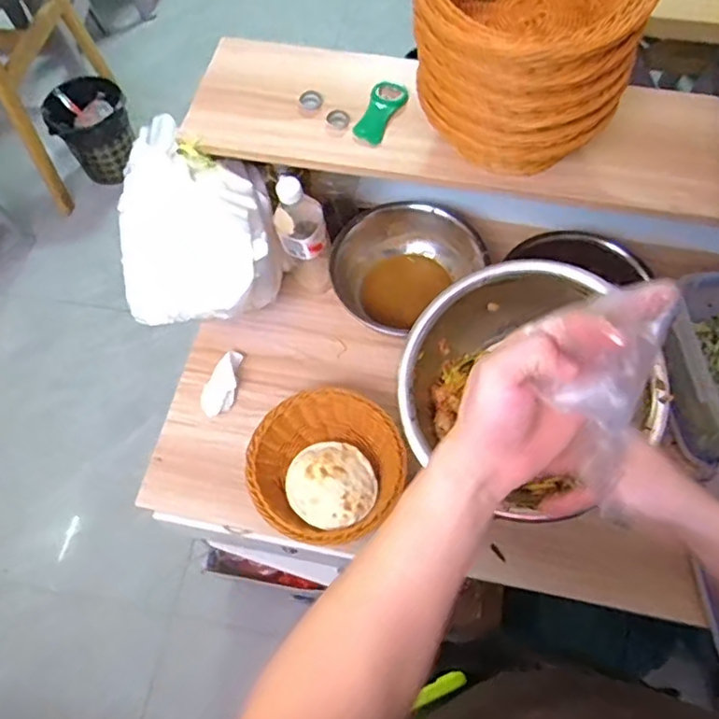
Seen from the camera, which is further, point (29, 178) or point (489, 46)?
point (29, 178)

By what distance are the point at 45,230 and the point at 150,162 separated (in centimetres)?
134.6

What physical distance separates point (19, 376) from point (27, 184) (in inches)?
25.14

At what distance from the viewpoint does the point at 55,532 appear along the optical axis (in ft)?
4.715

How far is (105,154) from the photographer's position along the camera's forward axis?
5.904ft

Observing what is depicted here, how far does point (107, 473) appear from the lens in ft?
4.995

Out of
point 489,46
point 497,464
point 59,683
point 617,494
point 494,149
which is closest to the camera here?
point 497,464

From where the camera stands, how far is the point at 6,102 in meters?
1.490

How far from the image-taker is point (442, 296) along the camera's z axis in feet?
2.323

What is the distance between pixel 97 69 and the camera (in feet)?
6.073

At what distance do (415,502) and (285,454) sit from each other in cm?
46.4

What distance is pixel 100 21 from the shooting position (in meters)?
2.053

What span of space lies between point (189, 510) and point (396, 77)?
24.65 inches

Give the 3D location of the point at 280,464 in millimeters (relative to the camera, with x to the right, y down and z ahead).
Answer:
(-106, 141, 812)

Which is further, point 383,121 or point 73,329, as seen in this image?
point 73,329

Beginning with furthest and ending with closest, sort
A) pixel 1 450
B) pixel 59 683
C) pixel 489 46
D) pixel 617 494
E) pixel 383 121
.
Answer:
pixel 1 450 → pixel 59 683 → pixel 383 121 → pixel 489 46 → pixel 617 494

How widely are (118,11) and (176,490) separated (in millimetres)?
1930

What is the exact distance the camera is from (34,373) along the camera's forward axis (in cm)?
160.8

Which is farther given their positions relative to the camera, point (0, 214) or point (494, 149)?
point (0, 214)

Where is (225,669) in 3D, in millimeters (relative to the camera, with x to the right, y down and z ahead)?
(-288, 665, 1302)

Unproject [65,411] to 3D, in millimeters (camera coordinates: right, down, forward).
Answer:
(-760, 134, 1567)

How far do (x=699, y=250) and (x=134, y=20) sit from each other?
2014mm

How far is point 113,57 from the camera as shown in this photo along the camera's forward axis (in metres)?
2.163
